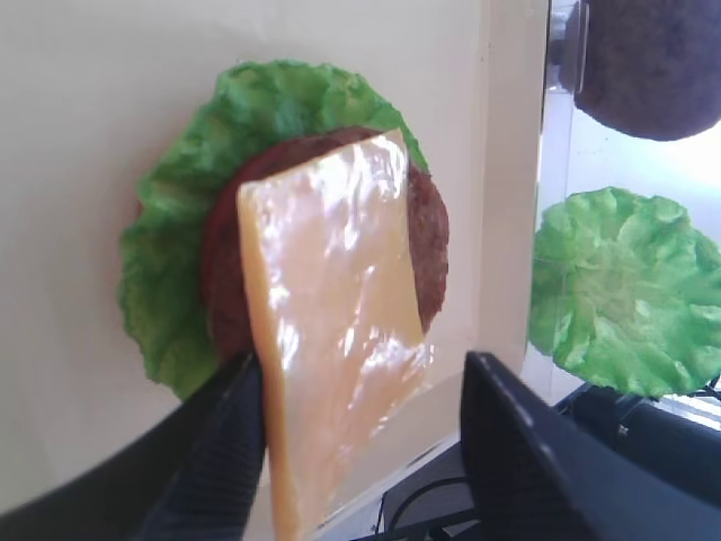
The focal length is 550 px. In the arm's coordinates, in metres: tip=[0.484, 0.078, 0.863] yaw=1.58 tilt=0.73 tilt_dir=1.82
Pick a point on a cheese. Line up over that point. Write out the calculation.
Cheese: at (344, 355)
Where the gripper would land: (335, 358)
Error right in the picture ≈ 0.004 m
Error up in the picture ≈ -0.001 m
Picture right, in the arm's axes = (cos(yaw), sin(yaw)) = (cos(1.58), sin(1.58)) = (-0.009, 1.000)
Picture up, in the arm's axes = (-sin(yaw), cos(yaw)) = (-1.000, -0.009)
Move = error right × picture right + error up × picture up = 0.004 × (-0.009, 1.000) + (-0.001) × (-1.000, -0.009) = (0.001, 0.004) m
Target = tip + move = (0.484, 0.078) + (0.001, 0.004) = (0.485, 0.082) m
Distance to move = √(0.001² + 0.004²) = 0.004 m
Already lined up (within 0.02 m)? 0.004 < 0.02, so yes
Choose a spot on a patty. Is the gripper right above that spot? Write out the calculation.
Patty: at (221, 273)
Where the gripper would land: (335, 358)
Error right in the picture ≈ -0.011 m
Error up in the picture ≈ 0.015 m
Picture right, in the arm's axes = (cos(yaw), sin(yaw)) = (cos(1.58), sin(1.58)) = (-0.009, 1.000)
Picture up, in the arm's axes = (-sin(yaw), cos(yaw)) = (-1.000, -0.009)
Move = error right × picture right + error up × picture up = -0.011 × (-0.009, 1.000) + 0.015 × (-1.000, -0.009) = (-0.015, -0.011) m
Target = tip + move = (0.484, 0.078) + (-0.015, -0.011) = (0.469, 0.067) m
Distance to move = √((-0.015)² + (-0.011)²) = 0.019 m
Lined up (within 0.02 m)? 0.019 < 0.02, so yes
